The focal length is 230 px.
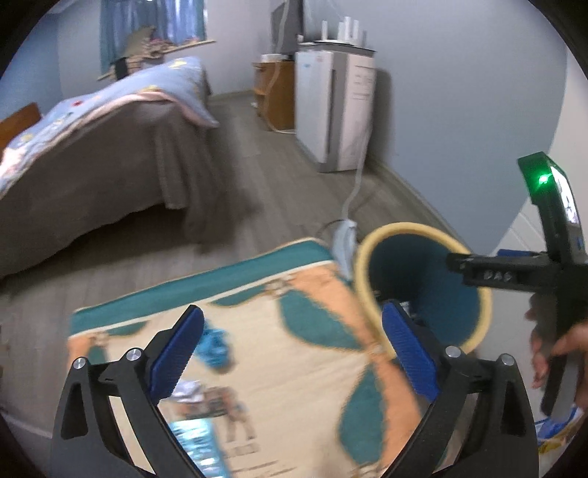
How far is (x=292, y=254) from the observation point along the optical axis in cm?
36.9

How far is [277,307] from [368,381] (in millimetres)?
161

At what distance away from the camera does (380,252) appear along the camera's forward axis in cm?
38.2

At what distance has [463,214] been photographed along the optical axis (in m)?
0.598

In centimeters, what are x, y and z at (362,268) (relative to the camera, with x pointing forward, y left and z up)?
(31.6, -9.8, -3.7)

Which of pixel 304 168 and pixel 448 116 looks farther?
pixel 304 168

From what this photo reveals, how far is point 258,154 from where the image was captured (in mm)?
1159

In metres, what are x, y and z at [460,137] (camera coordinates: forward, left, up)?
(0.515, -0.527, 0.335)

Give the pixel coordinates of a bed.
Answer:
(110, 146)

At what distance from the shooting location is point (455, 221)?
64.0 cm

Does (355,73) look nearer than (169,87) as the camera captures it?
No

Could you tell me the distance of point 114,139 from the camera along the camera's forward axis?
1.464ft

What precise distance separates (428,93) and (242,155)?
37.91 inches

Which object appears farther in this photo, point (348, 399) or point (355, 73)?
point (355, 73)

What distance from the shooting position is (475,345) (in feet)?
0.728

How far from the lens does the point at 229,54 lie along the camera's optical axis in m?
2.056

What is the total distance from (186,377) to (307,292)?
21.3 cm

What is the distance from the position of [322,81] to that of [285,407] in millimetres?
978
